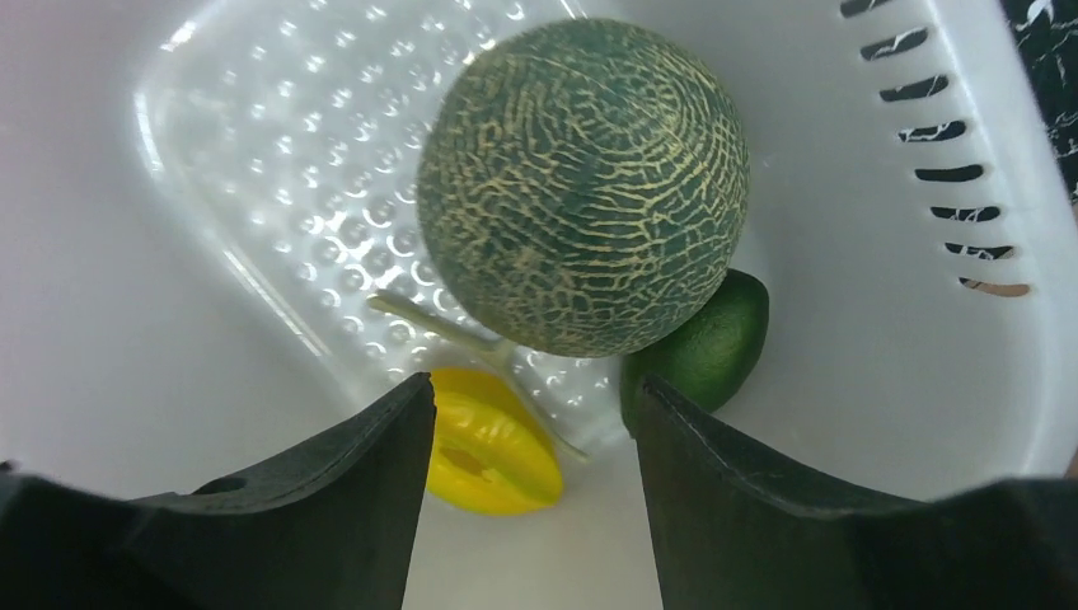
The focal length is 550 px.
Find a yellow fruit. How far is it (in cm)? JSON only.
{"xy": [491, 446], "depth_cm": 25.9}
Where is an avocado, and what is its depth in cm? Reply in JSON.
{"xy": [707, 350], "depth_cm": 23.9}
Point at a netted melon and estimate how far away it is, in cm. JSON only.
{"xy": [585, 184], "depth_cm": 15.1}
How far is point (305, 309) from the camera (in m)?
0.282
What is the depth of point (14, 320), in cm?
18.1
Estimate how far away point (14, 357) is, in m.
0.175
